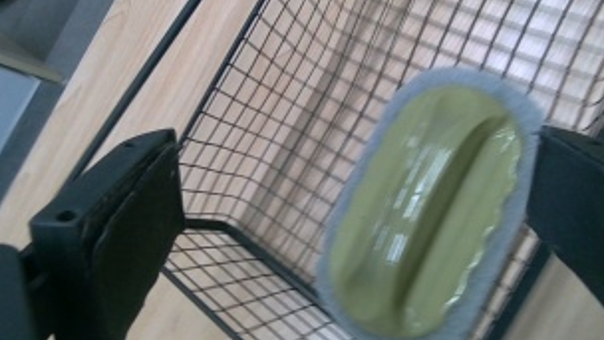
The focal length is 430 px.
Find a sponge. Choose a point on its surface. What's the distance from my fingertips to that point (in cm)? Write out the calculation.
Where the fingertips would meet: pixel (346, 154), depth ≈ 11.4 cm
Sponge: pixel (426, 221), depth ≈ 17.5 cm
Forward = object depth - fingertip depth = 17.5 - 11.4 = 6.1 cm
Right of the fingertips ≈ 3.7 cm
Down from the fingertips ≈ 3.1 cm
Total distance = sqrt(forward^2 + right^2 + down^2) = sqrt(6.1^2 + 3.7^2 + 3.1^2) = 7.8 cm
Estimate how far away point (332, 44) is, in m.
0.266
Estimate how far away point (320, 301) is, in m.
0.231
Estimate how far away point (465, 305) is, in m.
0.178
